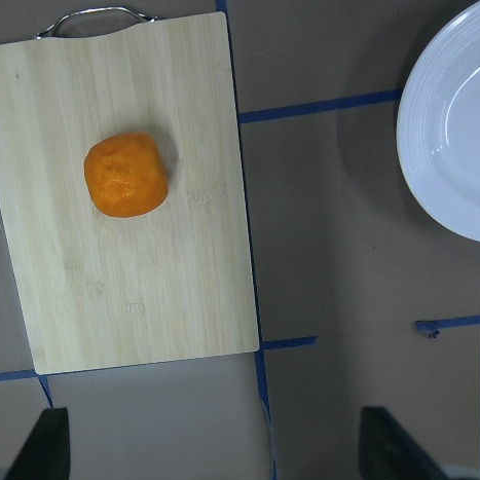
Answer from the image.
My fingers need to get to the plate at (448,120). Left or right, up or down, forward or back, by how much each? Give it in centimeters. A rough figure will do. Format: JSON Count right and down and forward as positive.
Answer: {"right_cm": 24, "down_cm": -14, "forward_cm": 30}
